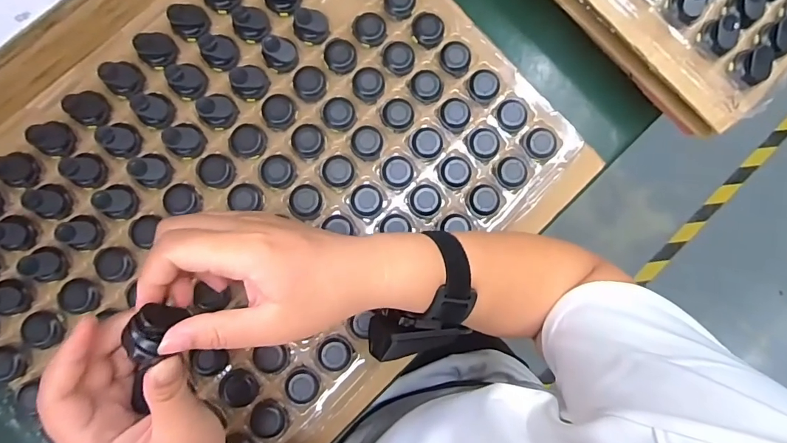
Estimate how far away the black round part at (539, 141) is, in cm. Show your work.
Edges: (525, 143), (557, 143)
True size ≈ 2.9 cm
Size in pixels = 557 − 525 = 32 px
Focal length ≈ 440 px
Distance = focal length × true size / size in pixels = 440 × 2.9 / 32 = 39.9 cm
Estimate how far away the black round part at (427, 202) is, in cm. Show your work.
Edges: (409, 200), (441, 200)
True size ≈ 2.9 cm
Size in pixels = 441 − 409 = 32 px
Distance = focal length × true size / size in pixels = 440 × 2.9 / 32 = 39.9 cm
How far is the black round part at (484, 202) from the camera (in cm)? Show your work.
Edges: (468, 200), (500, 200)
True size ≈ 2.8 cm
Size in pixels = 500 − 468 = 32 px
Distance = focal length × true size / size in pixels = 440 × 2.8 / 32 = 38.5 cm
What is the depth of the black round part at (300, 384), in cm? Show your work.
Edges: (302, 368), (302, 404)
True size ≈ 3.0 cm
Size in pixels = 404 − 368 = 36 px
Distance = focal length × true size / size in pixels = 440 × 3.0 / 36 = 36.7 cm
